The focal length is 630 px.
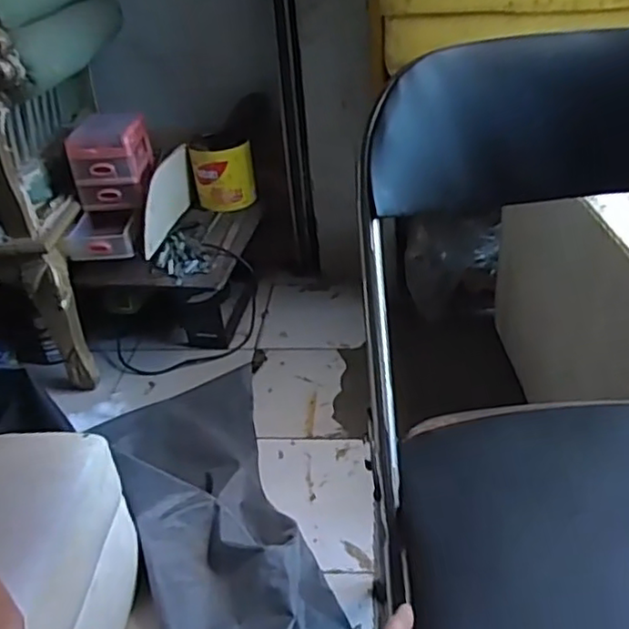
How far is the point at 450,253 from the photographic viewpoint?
1.54 metres

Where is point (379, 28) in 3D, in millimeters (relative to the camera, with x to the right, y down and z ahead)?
(134, -587, 1302)

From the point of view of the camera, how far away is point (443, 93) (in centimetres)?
59.5

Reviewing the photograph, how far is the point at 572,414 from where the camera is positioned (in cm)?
67.0

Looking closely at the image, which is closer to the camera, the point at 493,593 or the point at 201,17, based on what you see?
the point at 493,593

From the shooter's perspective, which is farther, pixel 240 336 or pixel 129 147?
pixel 240 336

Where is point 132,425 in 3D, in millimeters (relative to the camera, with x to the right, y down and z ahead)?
(-371, 227, 1316)

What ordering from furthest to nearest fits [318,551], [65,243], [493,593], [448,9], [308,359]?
[308,359] > [65,243] > [448,9] > [318,551] > [493,593]

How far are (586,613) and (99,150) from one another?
48.09 inches

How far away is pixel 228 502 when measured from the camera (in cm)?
111.2

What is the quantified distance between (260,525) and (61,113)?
104.2 cm

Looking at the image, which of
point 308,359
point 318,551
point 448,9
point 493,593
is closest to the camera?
point 493,593

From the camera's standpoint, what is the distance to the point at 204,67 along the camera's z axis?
155.7 centimetres

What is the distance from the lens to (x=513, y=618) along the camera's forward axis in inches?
19.30

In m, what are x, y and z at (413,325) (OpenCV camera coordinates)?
(0.244, 0.027, 1.541)

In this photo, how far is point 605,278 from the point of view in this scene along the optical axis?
0.86m

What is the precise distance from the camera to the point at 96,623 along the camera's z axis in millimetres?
855

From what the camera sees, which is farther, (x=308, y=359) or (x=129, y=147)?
(x=308, y=359)

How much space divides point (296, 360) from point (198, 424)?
0.27 m

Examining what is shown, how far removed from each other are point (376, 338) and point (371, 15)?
37.48 inches

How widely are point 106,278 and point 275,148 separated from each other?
1.783 feet

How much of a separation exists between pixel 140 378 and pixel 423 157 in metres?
1.05

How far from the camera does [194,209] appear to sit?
1.57 metres
